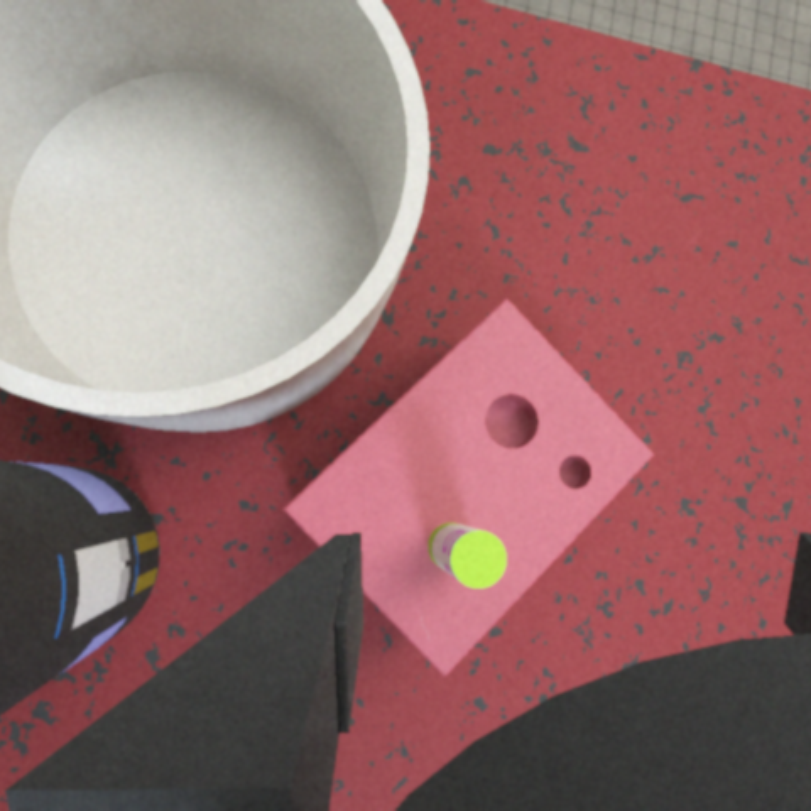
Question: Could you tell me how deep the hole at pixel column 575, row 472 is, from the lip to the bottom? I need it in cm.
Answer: 0.7 cm

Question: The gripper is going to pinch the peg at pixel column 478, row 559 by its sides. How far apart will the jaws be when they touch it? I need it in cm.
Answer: 1.1 cm

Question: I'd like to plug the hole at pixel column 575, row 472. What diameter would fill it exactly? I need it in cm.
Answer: 0.9 cm

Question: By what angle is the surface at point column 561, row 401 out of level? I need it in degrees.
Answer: 0°

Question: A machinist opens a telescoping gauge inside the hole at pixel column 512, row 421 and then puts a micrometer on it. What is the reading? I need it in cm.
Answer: 1.4 cm

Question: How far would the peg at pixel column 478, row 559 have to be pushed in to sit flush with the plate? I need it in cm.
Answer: 3.3 cm

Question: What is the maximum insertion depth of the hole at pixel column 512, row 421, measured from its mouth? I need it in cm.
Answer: 0.9 cm

